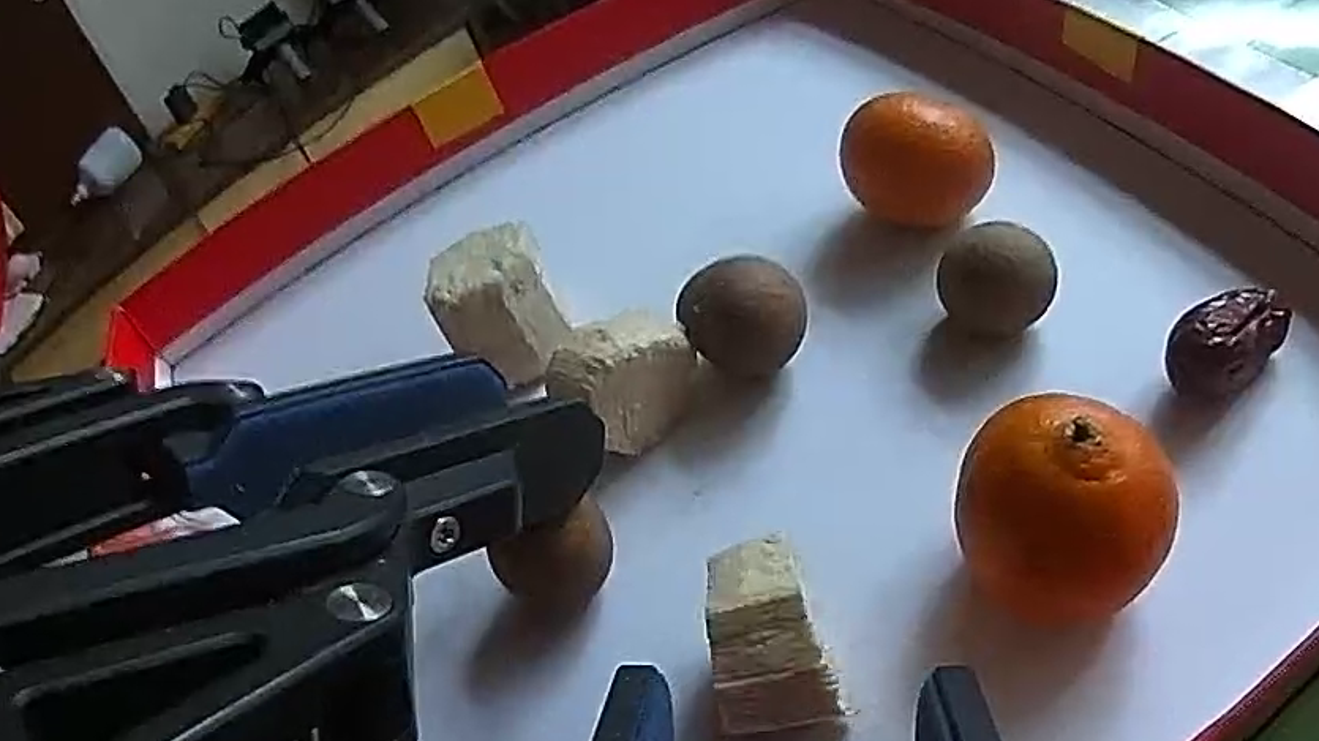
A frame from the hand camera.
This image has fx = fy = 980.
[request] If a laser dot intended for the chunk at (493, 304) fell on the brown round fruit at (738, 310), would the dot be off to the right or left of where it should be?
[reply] right
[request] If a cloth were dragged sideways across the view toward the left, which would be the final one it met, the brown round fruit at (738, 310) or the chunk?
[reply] the chunk
